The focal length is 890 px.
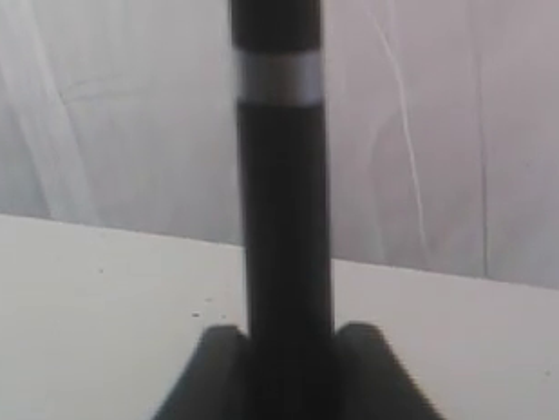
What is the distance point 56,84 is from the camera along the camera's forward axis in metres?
0.774

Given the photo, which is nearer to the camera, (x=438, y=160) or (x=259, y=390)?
(x=259, y=390)

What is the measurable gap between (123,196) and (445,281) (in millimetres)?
357

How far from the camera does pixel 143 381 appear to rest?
1.667ft

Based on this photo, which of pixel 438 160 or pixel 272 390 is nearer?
pixel 272 390

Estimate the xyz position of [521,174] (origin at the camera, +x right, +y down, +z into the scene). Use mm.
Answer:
(165, -24, 608)

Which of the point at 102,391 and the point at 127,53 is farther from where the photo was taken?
the point at 127,53

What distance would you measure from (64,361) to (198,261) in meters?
0.118

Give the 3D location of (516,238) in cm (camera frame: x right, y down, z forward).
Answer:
(16.8, 2.0, 63.4)

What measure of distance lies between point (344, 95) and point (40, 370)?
28.0 cm

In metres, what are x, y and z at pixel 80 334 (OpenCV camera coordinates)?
(-0.123, 0.076, 0.559)

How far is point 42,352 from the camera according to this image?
21.64 inches

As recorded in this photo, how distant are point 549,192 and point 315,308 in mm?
533

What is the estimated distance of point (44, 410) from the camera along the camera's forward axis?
1.644ft

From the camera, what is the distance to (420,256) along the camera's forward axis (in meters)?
0.686

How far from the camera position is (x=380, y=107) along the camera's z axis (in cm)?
63.4

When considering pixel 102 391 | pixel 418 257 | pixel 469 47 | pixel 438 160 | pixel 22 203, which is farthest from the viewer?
pixel 22 203

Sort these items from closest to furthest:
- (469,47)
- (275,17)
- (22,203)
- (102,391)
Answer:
(275,17), (102,391), (469,47), (22,203)

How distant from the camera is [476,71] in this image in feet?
1.924

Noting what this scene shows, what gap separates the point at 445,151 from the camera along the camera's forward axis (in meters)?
0.628

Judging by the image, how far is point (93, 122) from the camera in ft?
2.546

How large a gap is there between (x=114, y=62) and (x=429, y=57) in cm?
27.2

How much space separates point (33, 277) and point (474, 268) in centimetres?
32.0
